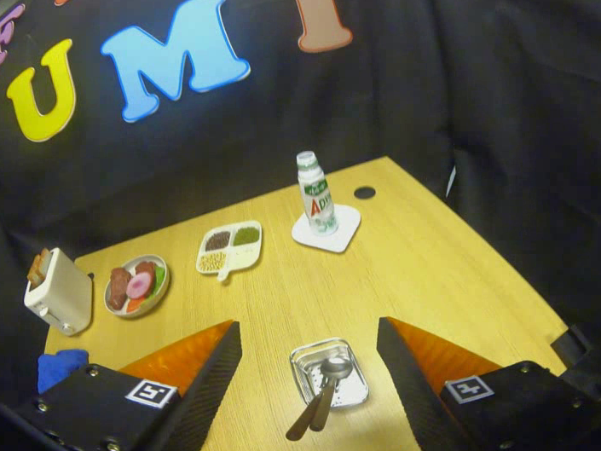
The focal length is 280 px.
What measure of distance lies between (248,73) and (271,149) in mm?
240

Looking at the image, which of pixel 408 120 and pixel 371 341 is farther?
pixel 408 120

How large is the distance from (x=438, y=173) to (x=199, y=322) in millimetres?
806

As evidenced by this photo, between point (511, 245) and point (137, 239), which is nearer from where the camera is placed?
point (511, 245)

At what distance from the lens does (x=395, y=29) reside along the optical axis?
50.7 centimetres

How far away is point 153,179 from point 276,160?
0.35m

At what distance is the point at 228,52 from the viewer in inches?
20.29

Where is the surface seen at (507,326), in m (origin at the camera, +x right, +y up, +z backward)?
(0.314, -0.182, -0.314)

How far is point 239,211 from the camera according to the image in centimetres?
75.0

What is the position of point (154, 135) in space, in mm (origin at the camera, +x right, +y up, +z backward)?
(-373, 259, -608)

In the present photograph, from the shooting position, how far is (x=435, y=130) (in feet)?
2.28

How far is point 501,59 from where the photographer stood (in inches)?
15.73

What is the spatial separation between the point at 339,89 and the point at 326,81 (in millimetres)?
46

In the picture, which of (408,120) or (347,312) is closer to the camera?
(347,312)

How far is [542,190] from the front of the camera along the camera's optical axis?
47.4cm

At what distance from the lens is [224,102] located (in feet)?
1.97

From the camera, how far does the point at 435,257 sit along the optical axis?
0.47m

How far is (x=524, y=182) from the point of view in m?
0.52

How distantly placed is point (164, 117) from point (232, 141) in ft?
0.63

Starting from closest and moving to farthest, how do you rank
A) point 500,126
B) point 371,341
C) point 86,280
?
point 371,341 → point 500,126 → point 86,280

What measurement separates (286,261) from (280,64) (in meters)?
0.52

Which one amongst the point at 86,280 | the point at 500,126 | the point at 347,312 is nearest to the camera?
the point at 347,312

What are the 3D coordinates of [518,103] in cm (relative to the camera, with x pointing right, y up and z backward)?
(49.4, 31.5, -42.9)
